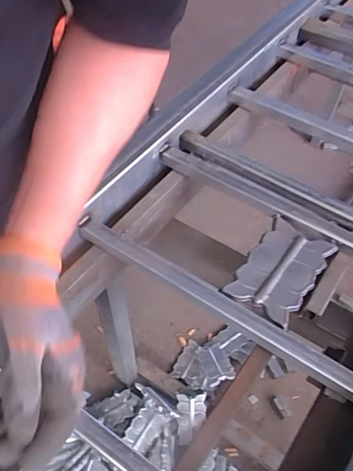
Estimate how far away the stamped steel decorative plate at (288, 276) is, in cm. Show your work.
Endpoints: (322, 239), (268, 319)
Actual span ≈ 10.9 cm
Apparent span = √((322 - 268)² + (319 - 239)²) = 97 px
Focal length ≈ 430 px
Depth = focal length · actual span / apparent span = 430 · 10.9 / 97 = 48.3 cm
